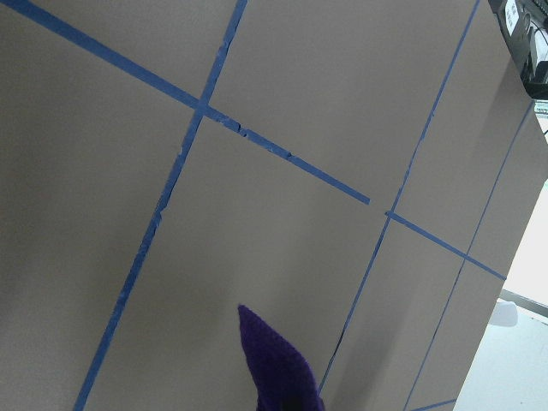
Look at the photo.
Q1. Is the point at (x=188, y=373) nearer the camera than the point at (x=35, y=136) is? Yes or no?
A1. no

Q2. Is the point at (x=481, y=93) nearer the camera than the point at (x=199, y=201) is? Yes or no?
A2. no

Q3. Is the point at (x=409, y=149) nearer the camera than the point at (x=149, y=57) is? Yes or no?
A3. no

Q4. What's the camera's distance to the point at (x=431, y=53) (cm)?
A4. 60.0 centimeters

Q5. Find the distance between the point at (x=35, y=136) and the point at (x=431, y=53). Give it in cm.
A5. 54.7 centimeters

